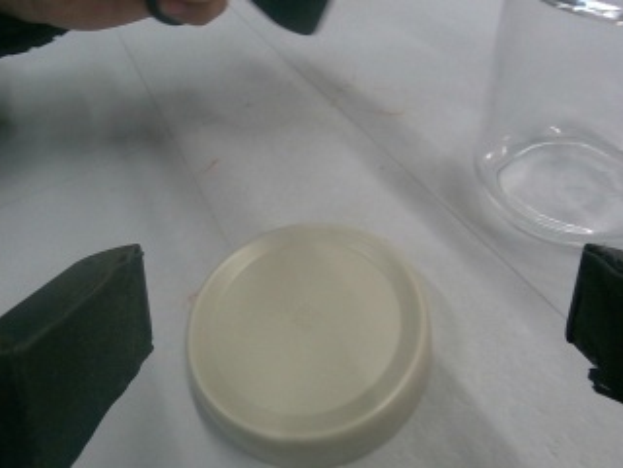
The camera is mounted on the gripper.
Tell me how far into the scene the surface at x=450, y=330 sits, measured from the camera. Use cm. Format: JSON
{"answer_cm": 15.2}
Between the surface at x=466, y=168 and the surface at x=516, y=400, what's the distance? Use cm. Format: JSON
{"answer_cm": 11.0}
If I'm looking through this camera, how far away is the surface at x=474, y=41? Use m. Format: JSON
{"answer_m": 0.278}
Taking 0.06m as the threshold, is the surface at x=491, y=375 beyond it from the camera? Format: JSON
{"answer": true}
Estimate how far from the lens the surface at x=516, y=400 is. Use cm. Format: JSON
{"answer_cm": 13.4}
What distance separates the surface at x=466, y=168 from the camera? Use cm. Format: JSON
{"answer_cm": 20.3}
